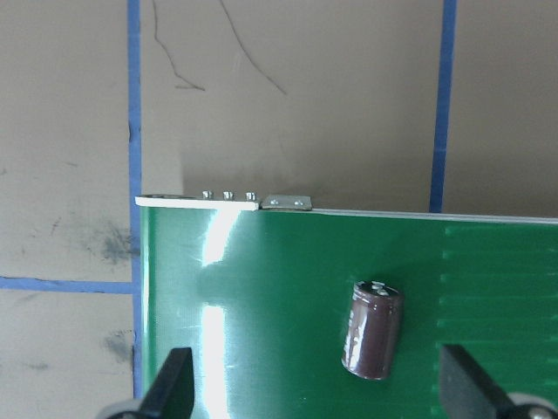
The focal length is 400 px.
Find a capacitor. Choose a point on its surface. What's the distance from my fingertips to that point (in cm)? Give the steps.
Where the fingertips would meet: at (312, 355), depth ≈ 16.0 cm
Capacitor: at (377, 310), depth ≈ 25.0 cm
Forward = object depth − fingertip depth = 25.0 − 16.0 = 9.0 cm
Right of the fingertips ≈ 4.7 cm
Down from the fingertips ≈ 0.4 cm
Distance = √(forward² + right² + down²) = √(9.0² + 4.7² + 0.4²) = 10.2 cm
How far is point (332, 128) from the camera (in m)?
0.318
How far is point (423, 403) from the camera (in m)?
0.267
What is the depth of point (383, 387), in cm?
26.8
